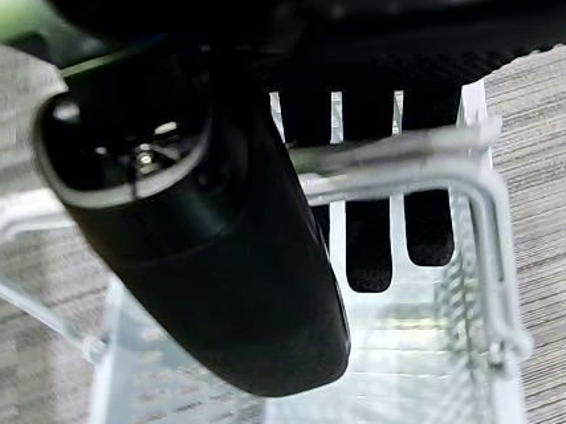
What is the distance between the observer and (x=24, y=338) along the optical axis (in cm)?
71.9

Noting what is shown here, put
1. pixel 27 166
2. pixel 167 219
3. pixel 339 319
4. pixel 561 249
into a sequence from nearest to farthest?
1. pixel 167 219
2. pixel 339 319
3. pixel 561 249
4. pixel 27 166

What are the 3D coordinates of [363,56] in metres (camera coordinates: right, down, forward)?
(0.012, -0.024, 0.060)

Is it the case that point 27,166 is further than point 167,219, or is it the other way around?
point 27,166

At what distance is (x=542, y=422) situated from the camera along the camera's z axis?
0.486 metres

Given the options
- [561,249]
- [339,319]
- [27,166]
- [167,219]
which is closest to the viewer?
[167,219]

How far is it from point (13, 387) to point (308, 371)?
0.771 metres

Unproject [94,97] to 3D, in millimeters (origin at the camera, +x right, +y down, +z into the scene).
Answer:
(-25, -16, 59)

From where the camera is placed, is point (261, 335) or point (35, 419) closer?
point (261, 335)

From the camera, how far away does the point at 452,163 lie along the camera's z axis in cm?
9.5

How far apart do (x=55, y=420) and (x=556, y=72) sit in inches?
40.86

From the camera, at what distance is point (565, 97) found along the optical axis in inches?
26.44

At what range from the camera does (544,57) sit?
719 mm

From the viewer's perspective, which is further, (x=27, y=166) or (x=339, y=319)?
(x=27, y=166)

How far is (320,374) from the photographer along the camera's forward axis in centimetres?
9.5

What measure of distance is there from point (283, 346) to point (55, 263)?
2.640ft

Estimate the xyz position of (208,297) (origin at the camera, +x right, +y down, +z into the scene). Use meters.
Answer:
(-0.012, 0.014, 0.070)

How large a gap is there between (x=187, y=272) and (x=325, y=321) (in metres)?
0.033

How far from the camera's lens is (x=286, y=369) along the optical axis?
0.289 ft

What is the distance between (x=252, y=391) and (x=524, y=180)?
0.678 metres

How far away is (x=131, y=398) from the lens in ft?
1.009

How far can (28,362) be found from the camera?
27.55 inches

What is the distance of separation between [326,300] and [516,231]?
628 millimetres
